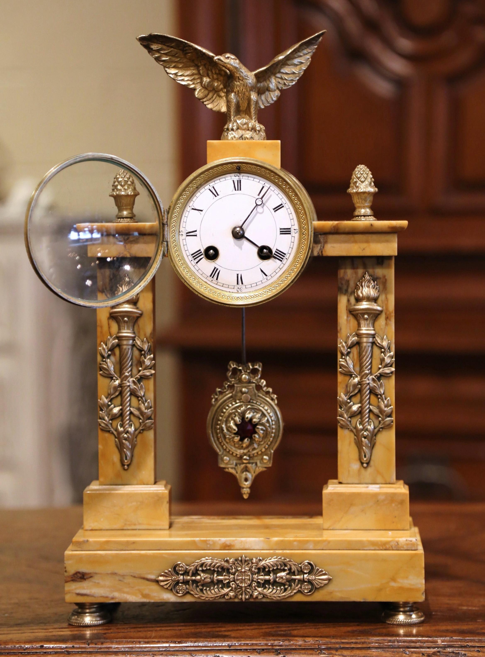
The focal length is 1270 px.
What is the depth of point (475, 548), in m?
1.058
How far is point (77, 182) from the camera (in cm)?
89.8
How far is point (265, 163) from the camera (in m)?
0.899
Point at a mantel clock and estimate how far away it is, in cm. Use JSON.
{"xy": [241, 271], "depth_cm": 90.7}
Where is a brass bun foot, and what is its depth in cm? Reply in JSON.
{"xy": [92, 613], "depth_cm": 90.1}
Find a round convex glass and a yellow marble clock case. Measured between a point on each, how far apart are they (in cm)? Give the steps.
Round convex glass: pixel (94, 230), depth ≈ 90.6 cm
Yellow marble clock case: pixel (226, 545), depth ≈ 90.2 cm
Difference across the image ≈ 24.2 cm
Depth difference = 90.6 − 90.2 = 0.4 cm
Distance = √(difference across the image² + depth difference²) = √(24.2² + 0.4²) = 24.2 cm
